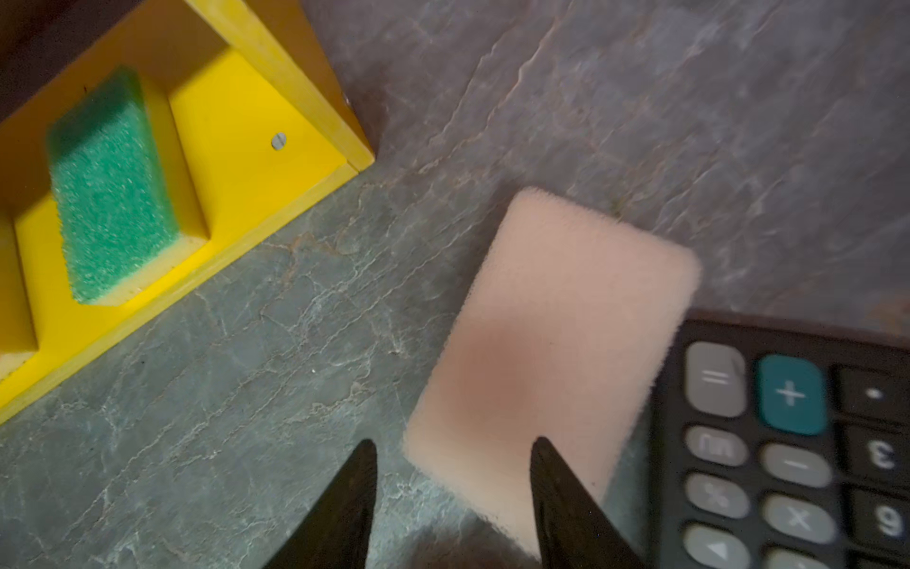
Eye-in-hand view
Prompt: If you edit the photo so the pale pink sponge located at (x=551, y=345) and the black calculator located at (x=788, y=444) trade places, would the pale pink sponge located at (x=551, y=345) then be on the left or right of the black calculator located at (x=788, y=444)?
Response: right

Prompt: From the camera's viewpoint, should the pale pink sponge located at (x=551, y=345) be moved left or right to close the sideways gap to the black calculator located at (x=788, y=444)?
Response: right

